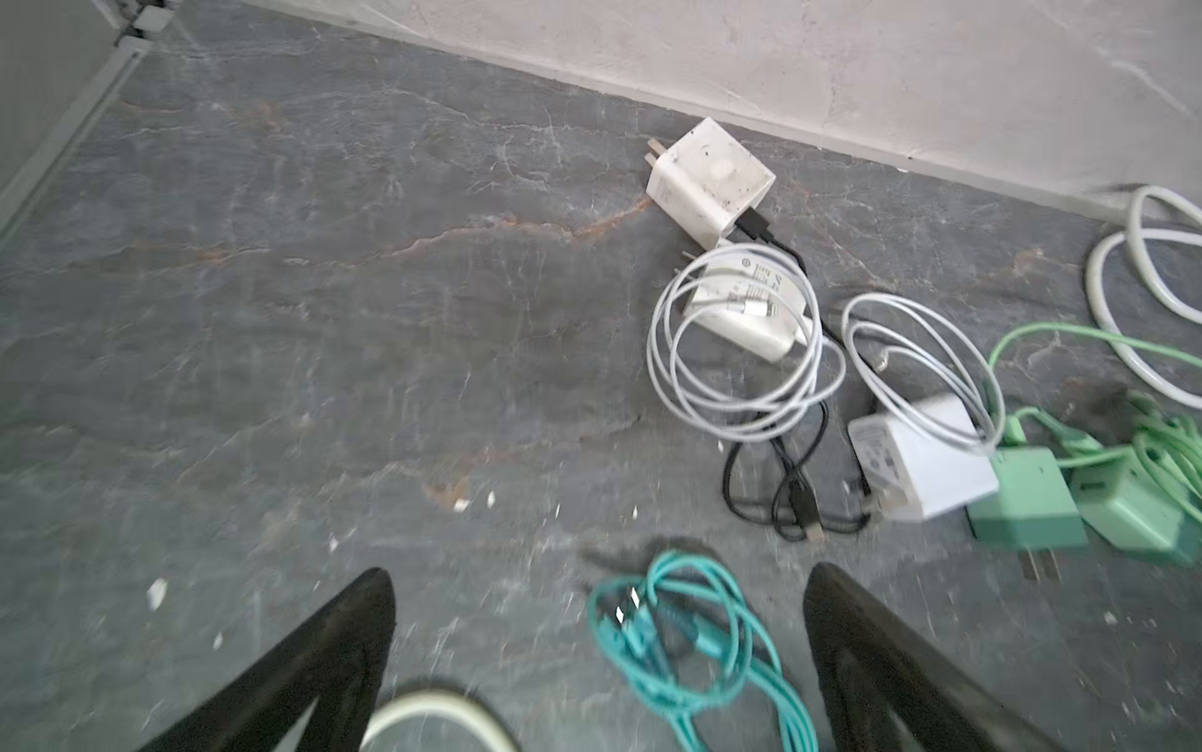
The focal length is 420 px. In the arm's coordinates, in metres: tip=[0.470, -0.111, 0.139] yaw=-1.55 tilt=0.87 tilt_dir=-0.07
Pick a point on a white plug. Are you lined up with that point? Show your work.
White plug: at (924, 479)
Going straight down, the gripper lands at: (570, 571)
Error right in the picture ≈ 0.170 m
Error up in the picture ≈ 0.037 m
Picture right, in the arm's axes = (cos(yaw), sin(yaw)) = (cos(-1.55), sin(-1.55)) = (0.021, -1.000)
Picture up, in the arm's axes = (-sin(yaw), cos(yaw)) = (1.000, 0.021)
Move = error right × picture right + error up × picture up = 0.170 × (0.021, -1.000) + 0.037 × (1.000, 0.021) = (0.041, -0.169) m
New position = tip + move = (0.470, -0.111) + (0.041, -0.169) = (0.511, -0.280) m
Distance to move = √(0.041² + (-0.169)²) = 0.174 m
Lined up (within 0.02 m)? 0.174 ≥ 0.02, so no
